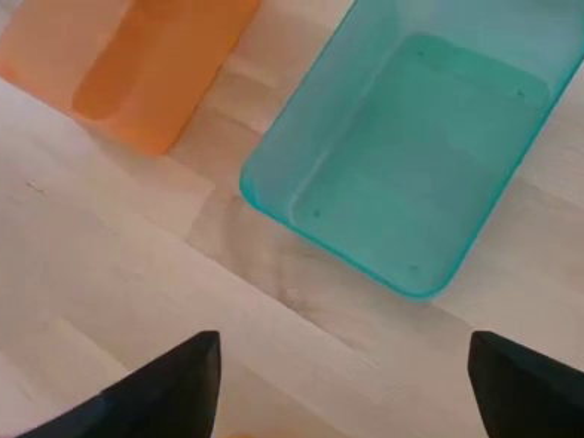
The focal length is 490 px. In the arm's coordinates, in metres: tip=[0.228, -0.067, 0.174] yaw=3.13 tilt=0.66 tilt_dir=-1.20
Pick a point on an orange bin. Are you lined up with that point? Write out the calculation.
Orange bin: pixel (118, 60)
Going straight down, the gripper lands at: (417, 371)
Error right in the image ≈ -0.195 m
Error up in the image ≈ 0.217 m
Image right, in the arm's axes = (cos(yaw), sin(yaw)) = (cos(3.13), sin(3.13)) = (-1.000, 0.012)
Image up, in the arm's axes = (-sin(yaw), cos(yaw)) = (-0.012, -1.000)
Move = error right × image right + error up × image up = -0.195 × (-1.000, 0.012) + 0.217 × (-0.012, -1.000) = (0.192, -0.219) m
New position = tip + move = (0.228, -0.067) + (0.192, -0.219) = (0.420, -0.286) m
Distance to move = √(0.192² + (-0.219)²) = 0.291 m
Lined up (within 0.02 m)? 0.291 ≥ 0.02, so no
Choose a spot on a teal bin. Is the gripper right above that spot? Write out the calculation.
Teal bin: pixel (381, 165)
Going straight down, the gripper lands at: (417, 371)
Error right in the image ≈ -0.017 m
Error up in the image ≈ 0.134 m
Image right, in the arm's axes = (cos(yaw), sin(yaw)) = (cos(3.13), sin(3.13)) = (-1.000, 0.012)
Image up, in the arm's axes = (-sin(yaw), cos(yaw)) = (-0.012, -1.000)
Move = error right × image right + error up × image up = -0.017 × (-1.000, 0.012) + 0.134 × (-0.012, -1.000) = (0.015, -0.134) m
New position = tip + move = (0.228, -0.067) + (0.015, -0.134) = (0.243, -0.201) m
Distance to move = √(0.015² + (-0.134)²) = 0.135 m
Lined up (within 0.02 m)? 0.135 ≥ 0.02, so no
